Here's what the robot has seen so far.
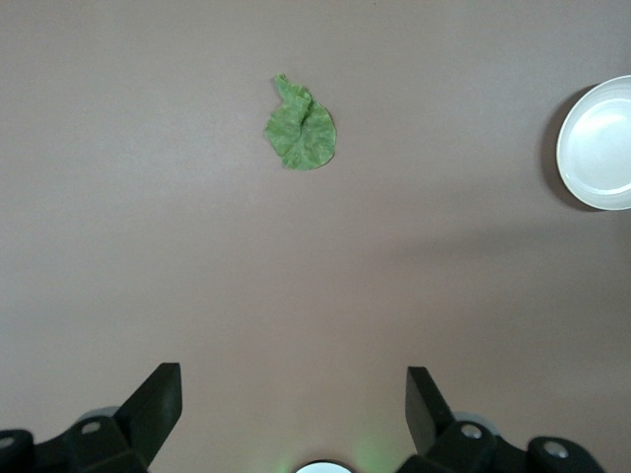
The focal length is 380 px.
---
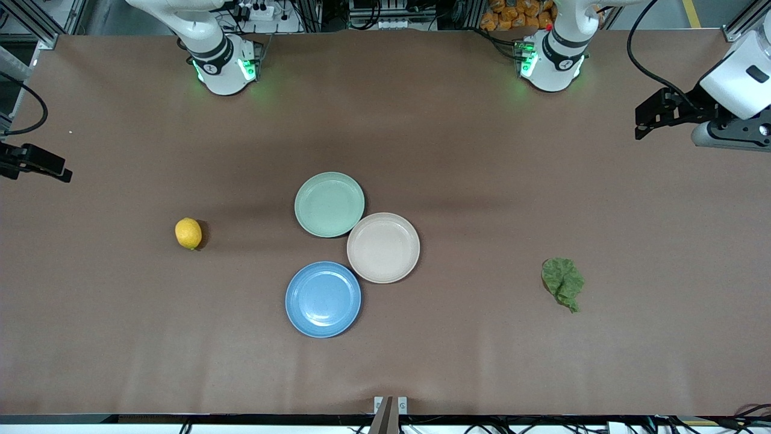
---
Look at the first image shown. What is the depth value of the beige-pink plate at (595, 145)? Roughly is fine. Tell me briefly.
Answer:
It's 0.59 m away.
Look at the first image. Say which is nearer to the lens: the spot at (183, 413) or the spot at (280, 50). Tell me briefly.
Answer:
The spot at (280, 50) is nearer the lens.
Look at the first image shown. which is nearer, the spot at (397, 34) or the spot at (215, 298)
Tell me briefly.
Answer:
The spot at (397, 34) is in front.
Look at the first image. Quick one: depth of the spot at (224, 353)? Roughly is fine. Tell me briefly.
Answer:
The camera is 0.69 m from the spot at (224, 353).
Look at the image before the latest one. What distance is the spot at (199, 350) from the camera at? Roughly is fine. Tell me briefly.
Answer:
Looks like 0.69 m.
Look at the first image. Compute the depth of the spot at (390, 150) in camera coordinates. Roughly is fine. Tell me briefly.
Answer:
Roughly 0.61 m from the viewpoint.
